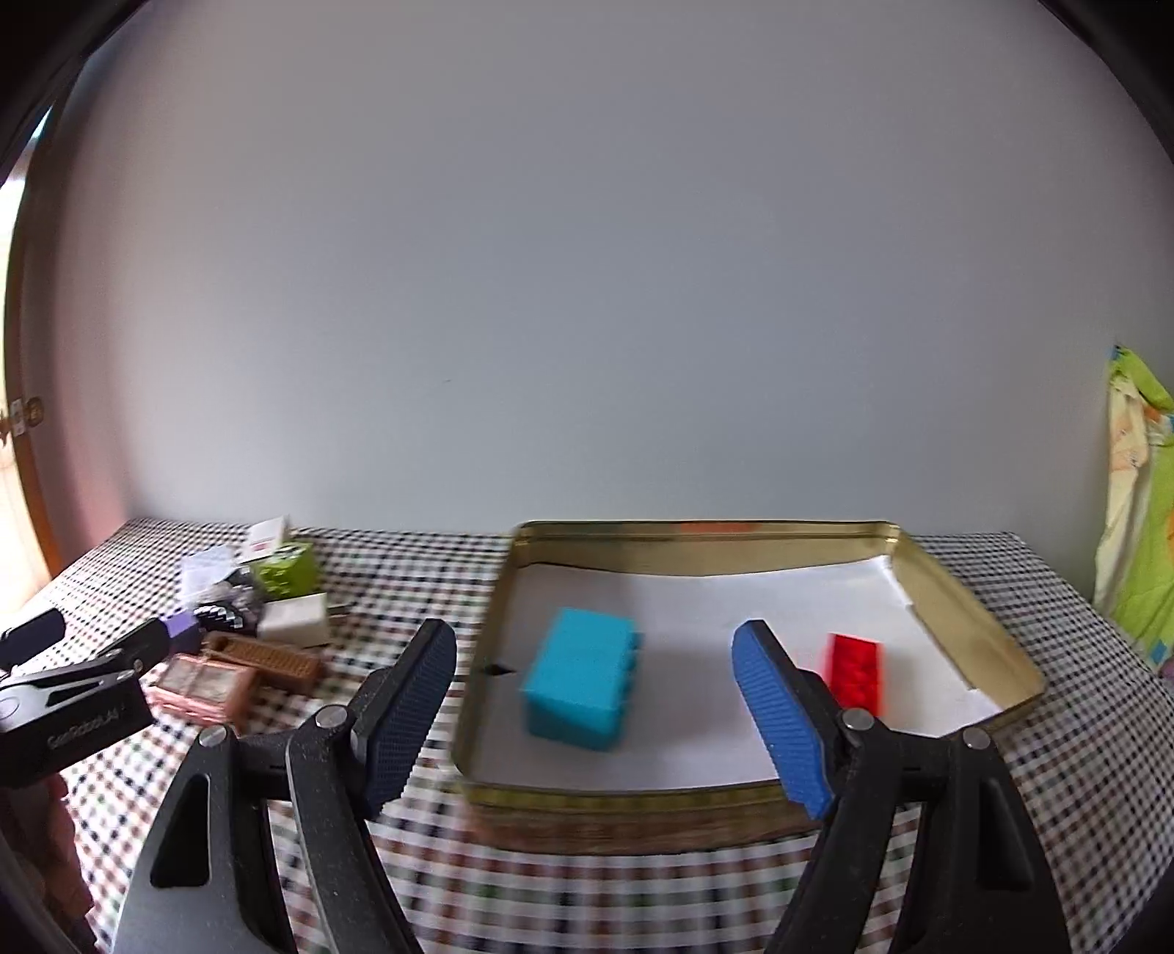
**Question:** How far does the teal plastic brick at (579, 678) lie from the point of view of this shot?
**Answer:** 18.2 cm

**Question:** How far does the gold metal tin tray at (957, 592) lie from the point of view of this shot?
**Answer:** 21.0 cm

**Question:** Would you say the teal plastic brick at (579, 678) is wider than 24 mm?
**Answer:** yep

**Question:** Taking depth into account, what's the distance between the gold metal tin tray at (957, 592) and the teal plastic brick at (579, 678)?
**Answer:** 23.7 cm

